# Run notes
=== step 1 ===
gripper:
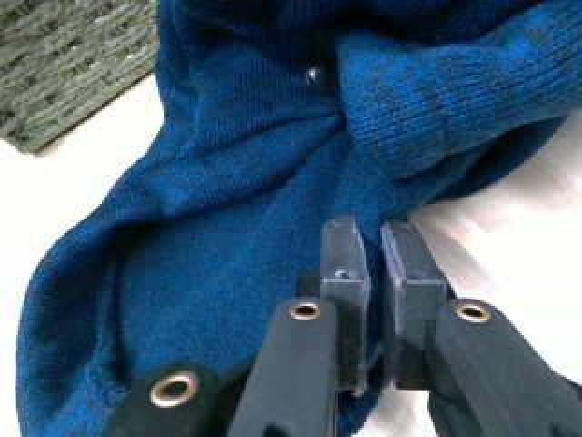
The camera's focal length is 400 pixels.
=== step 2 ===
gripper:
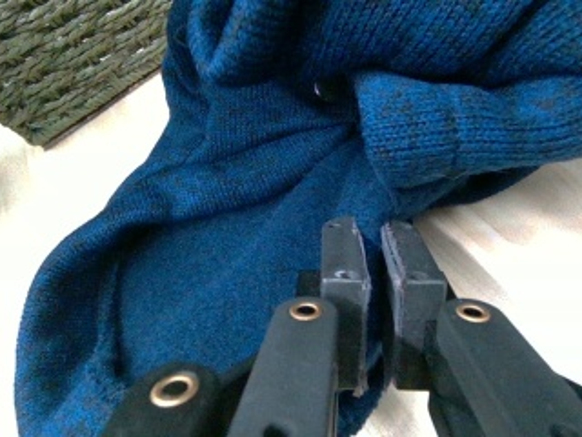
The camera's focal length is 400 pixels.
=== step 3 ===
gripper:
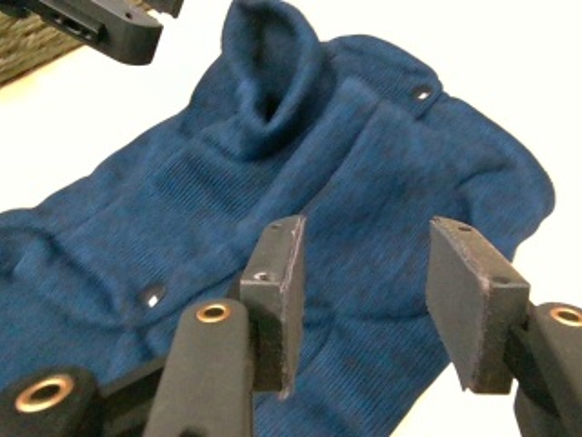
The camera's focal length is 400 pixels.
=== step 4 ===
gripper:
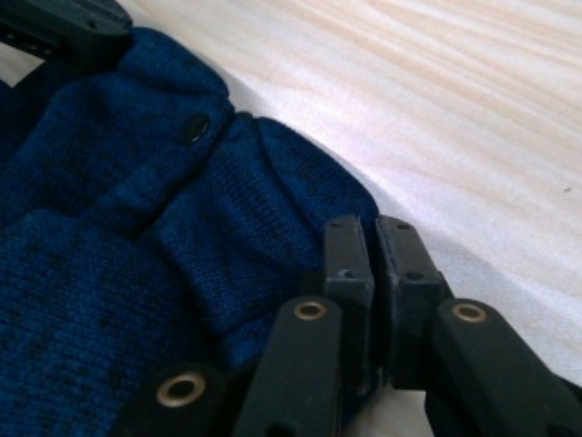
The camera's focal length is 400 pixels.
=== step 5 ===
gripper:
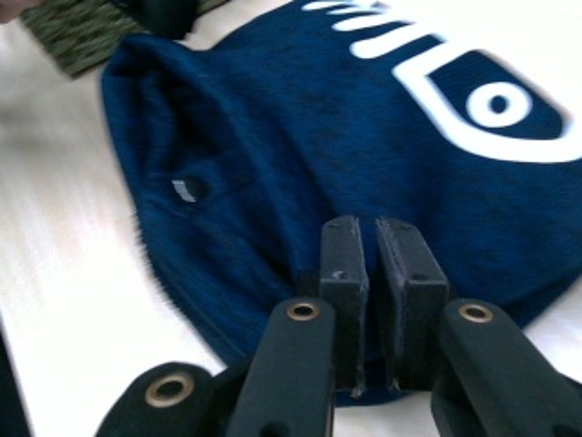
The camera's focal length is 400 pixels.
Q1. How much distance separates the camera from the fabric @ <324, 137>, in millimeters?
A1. 135

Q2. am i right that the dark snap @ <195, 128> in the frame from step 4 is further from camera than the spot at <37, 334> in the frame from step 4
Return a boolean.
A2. True

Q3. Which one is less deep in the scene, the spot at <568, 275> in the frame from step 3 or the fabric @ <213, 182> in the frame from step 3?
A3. spot at <568, 275> in the frame from step 3

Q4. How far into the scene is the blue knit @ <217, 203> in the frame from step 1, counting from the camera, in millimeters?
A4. 127

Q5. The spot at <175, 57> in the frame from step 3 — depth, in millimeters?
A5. 291

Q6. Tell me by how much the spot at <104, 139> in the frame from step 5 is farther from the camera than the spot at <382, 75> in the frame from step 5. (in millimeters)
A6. 110

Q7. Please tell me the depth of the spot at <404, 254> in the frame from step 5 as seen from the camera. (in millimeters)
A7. 80

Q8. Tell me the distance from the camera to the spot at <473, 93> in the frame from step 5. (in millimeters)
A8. 140

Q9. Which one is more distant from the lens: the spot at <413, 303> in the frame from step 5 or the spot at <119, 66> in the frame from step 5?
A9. spot at <119, 66> in the frame from step 5

